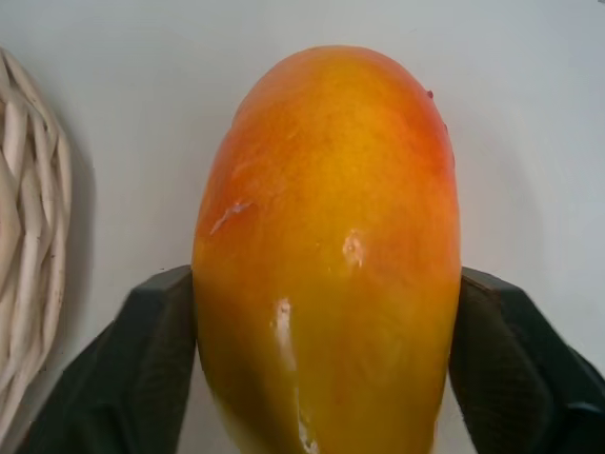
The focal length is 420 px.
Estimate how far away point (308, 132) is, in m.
0.07
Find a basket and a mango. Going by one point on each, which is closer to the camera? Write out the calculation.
Basket: at (17, 183), depth ≈ 10.0 cm
Mango: at (325, 260), depth ≈ 6.7 cm
Depths: 6.7 < 10.0
Closer to the camera: mango
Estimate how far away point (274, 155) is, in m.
0.07
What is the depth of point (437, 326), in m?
0.07
